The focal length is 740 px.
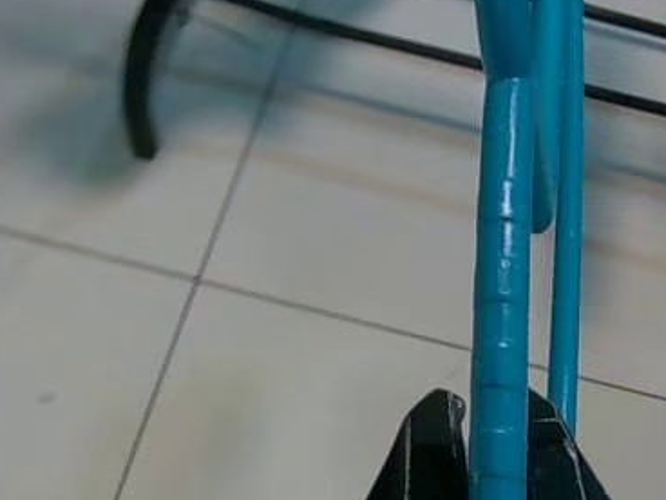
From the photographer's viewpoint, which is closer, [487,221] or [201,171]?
[487,221]

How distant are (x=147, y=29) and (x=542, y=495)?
804mm

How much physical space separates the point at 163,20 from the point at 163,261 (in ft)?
0.837

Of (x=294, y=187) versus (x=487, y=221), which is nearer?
(x=487, y=221)

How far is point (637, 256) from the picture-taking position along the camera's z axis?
2.798ft

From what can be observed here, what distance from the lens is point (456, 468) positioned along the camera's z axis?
7.3 cm

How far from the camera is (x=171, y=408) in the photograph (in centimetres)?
75.9

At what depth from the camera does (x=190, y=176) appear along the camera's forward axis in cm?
88.5

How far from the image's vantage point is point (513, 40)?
2.91 inches

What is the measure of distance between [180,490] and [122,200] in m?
0.339

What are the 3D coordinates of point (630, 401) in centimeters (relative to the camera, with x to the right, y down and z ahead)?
(33.1, 16.7, 77.2)

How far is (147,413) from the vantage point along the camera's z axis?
75.7cm

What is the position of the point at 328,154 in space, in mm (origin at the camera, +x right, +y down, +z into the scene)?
(-3, -113, 901)

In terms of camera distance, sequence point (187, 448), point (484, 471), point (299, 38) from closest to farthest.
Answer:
1. point (484, 471)
2. point (187, 448)
3. point (299, 38)

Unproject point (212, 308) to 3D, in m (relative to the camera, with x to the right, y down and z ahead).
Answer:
(-0.129, 0.065, 0.810)

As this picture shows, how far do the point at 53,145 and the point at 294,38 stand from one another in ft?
1.056

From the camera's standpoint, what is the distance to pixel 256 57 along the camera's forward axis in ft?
3.165

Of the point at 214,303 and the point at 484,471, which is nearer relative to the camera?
the point at 484,471

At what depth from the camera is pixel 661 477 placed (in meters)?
0.735

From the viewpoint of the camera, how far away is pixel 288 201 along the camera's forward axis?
872mm

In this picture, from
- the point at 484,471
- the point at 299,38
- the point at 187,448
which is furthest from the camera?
the point at 299,38

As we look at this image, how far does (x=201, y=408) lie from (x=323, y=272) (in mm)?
199

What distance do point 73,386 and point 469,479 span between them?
0.762 metres
